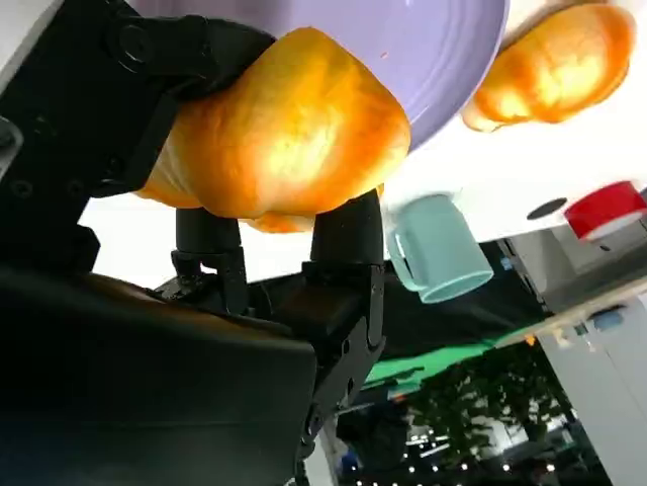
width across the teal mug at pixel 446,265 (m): 0.083
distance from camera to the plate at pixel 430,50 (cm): 22.3
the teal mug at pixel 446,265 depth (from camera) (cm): 37.8
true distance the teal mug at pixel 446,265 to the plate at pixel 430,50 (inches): 8.3
